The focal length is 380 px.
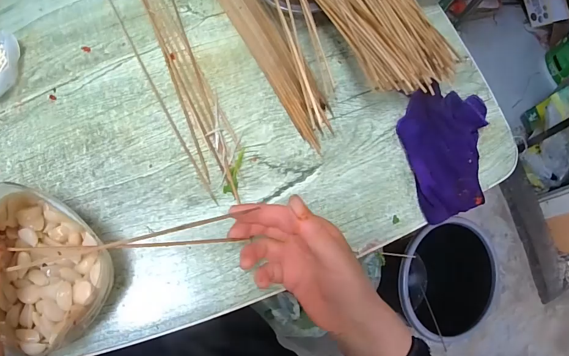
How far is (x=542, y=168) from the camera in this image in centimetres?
134.6

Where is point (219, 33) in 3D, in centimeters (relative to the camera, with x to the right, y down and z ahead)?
(-7.4, -17.3, 42.2)

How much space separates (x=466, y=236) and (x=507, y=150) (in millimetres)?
476

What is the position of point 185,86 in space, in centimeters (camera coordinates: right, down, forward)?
(-10.6, -10.0, 39.2)

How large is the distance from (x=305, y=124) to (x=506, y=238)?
985 mm

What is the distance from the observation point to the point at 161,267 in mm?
342

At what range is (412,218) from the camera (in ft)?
1.329

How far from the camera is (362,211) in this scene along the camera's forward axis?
0.394 metres

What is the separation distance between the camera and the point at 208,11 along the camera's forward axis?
1.402 feet

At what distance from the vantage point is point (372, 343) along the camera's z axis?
0.935 ft

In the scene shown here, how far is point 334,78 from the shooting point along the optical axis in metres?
0.431

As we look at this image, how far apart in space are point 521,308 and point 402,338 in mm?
1071

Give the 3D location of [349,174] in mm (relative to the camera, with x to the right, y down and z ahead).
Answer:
(71, -4, 401)

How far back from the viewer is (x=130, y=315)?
1.061 ft

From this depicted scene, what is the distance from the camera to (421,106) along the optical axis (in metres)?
0.426

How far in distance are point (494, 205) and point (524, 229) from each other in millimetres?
176
